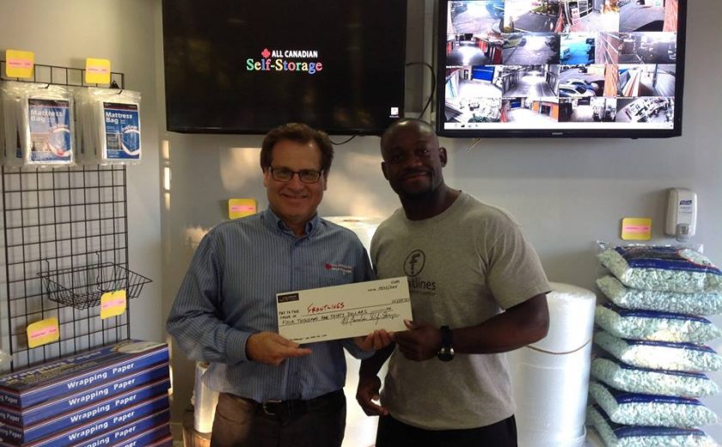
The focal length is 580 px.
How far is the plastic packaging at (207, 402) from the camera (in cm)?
242.8
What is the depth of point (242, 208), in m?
2.76
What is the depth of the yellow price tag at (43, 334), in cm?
213.1
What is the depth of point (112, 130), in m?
2.22
